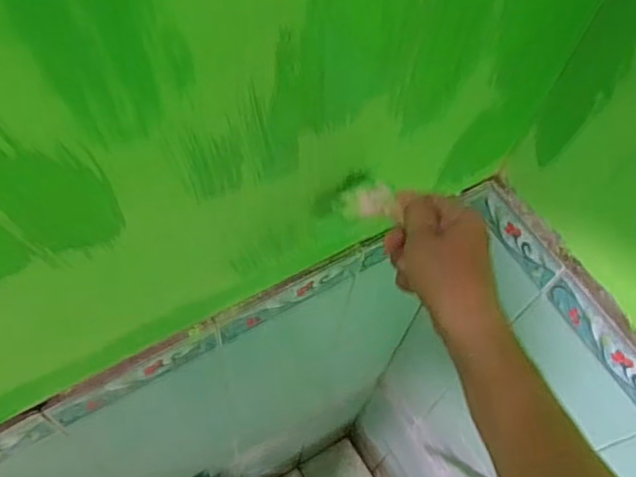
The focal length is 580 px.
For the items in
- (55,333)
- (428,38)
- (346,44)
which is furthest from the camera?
(55,333)

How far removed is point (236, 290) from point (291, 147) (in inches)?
8.42

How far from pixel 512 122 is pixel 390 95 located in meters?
0.248

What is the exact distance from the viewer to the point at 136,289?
541 millimetres

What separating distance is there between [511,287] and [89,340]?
1.846ft

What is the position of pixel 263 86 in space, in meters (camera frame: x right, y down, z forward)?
(-0.038, -0.103, 0.404)

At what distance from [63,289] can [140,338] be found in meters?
0.116

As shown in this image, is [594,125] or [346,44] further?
[594,125]

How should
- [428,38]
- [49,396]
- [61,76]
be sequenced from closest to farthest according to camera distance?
[61,76], [428,38], [49,396]

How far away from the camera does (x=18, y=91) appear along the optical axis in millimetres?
299

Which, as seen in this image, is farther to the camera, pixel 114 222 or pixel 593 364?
pixel 593 364

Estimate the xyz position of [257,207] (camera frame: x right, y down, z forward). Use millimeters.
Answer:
(-54, -27, 514)

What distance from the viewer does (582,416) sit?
79.1 cm

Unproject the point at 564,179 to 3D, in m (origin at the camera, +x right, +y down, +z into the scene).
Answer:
(0.282, -0.066, 0.695)

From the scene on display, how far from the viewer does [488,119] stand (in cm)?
64.6

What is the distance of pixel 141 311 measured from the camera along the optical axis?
1.872ft

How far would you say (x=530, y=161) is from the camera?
72.4cm

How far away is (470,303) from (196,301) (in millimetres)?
312

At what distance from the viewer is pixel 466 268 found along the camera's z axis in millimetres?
400

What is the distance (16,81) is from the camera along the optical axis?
0.968 feet

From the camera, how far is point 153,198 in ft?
1.409

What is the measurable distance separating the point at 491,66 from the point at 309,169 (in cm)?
19.9

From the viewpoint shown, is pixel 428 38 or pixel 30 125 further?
pixel 428 38
